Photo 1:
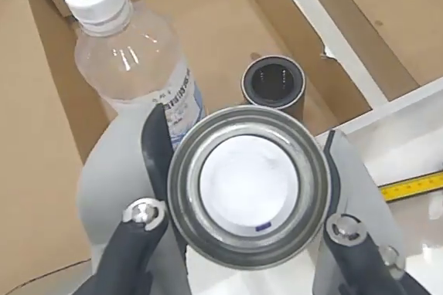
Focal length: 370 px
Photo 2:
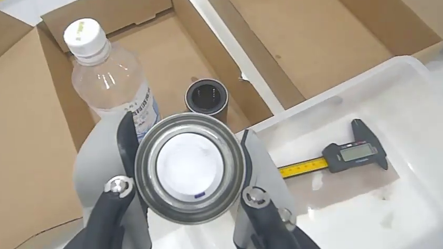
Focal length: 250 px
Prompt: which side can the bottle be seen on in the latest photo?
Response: Left.

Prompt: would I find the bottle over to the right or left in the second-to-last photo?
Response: Left.

